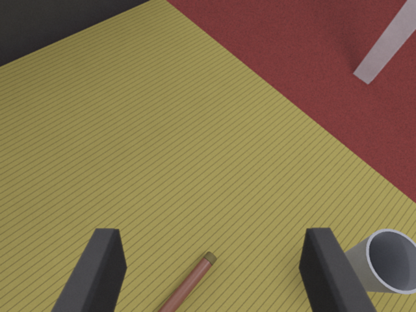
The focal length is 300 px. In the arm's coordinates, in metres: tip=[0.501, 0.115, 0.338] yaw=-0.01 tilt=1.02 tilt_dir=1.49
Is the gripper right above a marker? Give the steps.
Marker: pixel (188, 283)
Spot straight below the gripper: (184, 296)
Gap right in the image ≈ 0.005 m
Gap up in the image ≈ 0.014 m
Image right, in the arm's axes = (cos(yaw), sin(yaw)) = (cos(-0.01), sin(-0.01)) = (1.000, -0.010)
Image up, in the arm's axes = (-sin(yaw), cos(yaw)) = (0.010, 1.000)
Move = gap right · image right + gap up · image up = 0.005 · (1.000, -0.010) + 0.014 · (0.010, 1.000) = (0.005, 0.014) m
Target = tip + move = (0.501, 0.115) + (0.005, 0.014) = (0.506, 0.129) m
Length of the move = √(0.005² + 0.014²) = 0.015 m
Lined up (within 0.02 m)? 0.015 < 0.02, so yes
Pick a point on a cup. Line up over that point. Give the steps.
Cup: pixel (386, 262)
Spot straight below the gripper: (184, 296)
Gap right in the image ≈ 0.252 m
Gap up in the image ≈ 0.040 m
Image right, in the arm's axes = (cos(yaw), sin(yaw)) = (cos(-0.01), sin(-0.01)) = (1.000, -0.010)
Image up, in the arm's axes = (-sin(yaw), cos(yaw)) = (0.010, 1.000)
Move = gap right · image right + gap up · image up = 0.252 · (1.000, -0.010) + 0.040 · (0.010, 1.000) = (0.252, 0.037) m
Target = tip + move = (0.501, 0.115) + (0.252, 0.037) = (0.753, 0.152) m
Length of the move = √(0.252² + 0.037²) = 0.255 m
Lined up before the move (within 0.02 m)? 0.255 ≥ 0.02, so no
